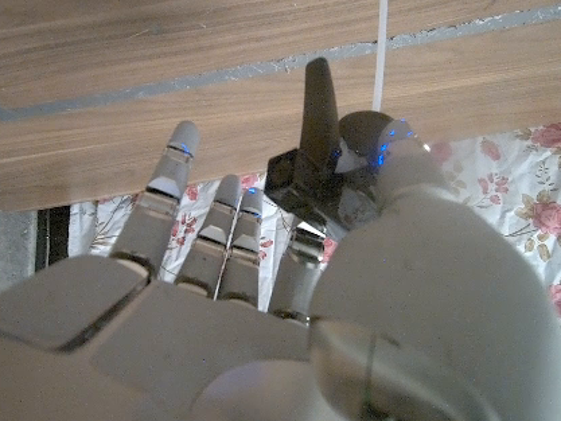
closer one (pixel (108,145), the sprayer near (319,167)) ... the sprayer near (319,167)
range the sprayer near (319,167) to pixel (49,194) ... 0.588 metres
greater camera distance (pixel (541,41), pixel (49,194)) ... pixel (49,194)
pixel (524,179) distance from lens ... 0.545 metres
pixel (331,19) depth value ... 0.300 metres
